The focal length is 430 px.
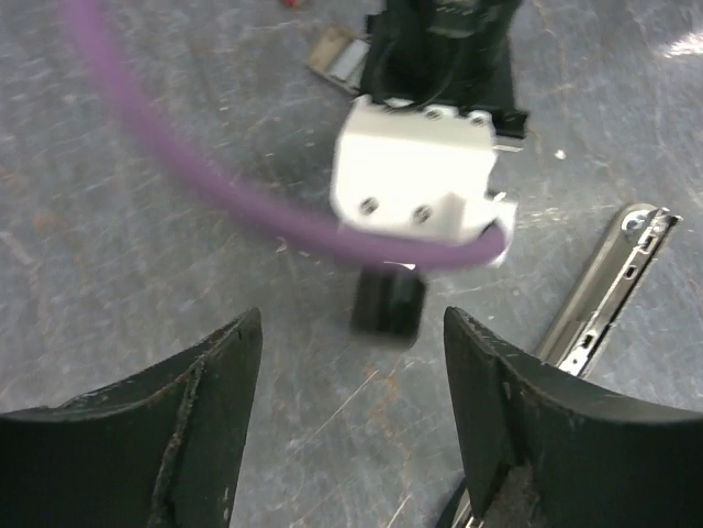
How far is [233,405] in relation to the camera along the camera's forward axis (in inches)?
4.45

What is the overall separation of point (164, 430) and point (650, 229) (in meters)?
0.317

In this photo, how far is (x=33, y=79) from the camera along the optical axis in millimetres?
358

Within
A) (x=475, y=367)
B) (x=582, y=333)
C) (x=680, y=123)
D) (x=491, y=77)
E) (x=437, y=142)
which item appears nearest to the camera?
(x=475, y=367)

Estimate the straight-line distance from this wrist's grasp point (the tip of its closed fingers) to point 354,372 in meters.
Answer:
0.177

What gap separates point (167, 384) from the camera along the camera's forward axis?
0.084 m

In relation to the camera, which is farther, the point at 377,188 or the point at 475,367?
the point at 377,188

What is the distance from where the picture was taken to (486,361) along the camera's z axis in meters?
0.099

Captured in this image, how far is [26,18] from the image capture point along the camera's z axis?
36.5cm

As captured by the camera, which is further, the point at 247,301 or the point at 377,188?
the point at 247,301

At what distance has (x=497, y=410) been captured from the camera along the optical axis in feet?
0.306

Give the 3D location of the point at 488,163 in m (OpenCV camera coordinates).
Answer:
(0.046, -0.036, 0.152)

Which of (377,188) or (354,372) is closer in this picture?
(377,188)

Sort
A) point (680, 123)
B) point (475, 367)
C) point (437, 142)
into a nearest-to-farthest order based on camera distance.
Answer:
point (475, 367)
point (437, 142)
point (680, 123)

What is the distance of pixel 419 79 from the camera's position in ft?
0.645

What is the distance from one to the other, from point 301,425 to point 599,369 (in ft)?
0.718

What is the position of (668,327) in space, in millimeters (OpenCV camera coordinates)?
(225, 45, 309)

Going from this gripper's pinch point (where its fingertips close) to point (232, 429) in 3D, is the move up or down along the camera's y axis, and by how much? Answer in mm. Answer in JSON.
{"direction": "down", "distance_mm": 23}

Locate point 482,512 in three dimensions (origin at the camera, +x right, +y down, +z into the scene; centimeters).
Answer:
(3.0, 6.0, 10.4)

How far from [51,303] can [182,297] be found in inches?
4.17

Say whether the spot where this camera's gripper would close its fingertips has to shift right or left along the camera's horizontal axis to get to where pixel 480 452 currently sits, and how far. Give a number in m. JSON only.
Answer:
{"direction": "right", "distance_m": 0.032}

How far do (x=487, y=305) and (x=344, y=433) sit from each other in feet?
0.459

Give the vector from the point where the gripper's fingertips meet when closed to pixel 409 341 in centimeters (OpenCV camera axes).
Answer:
(2.3, 1.1, 2.3)

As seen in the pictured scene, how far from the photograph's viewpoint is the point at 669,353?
307 millimetres

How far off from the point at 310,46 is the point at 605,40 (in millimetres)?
236

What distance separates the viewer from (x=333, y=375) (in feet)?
1.037
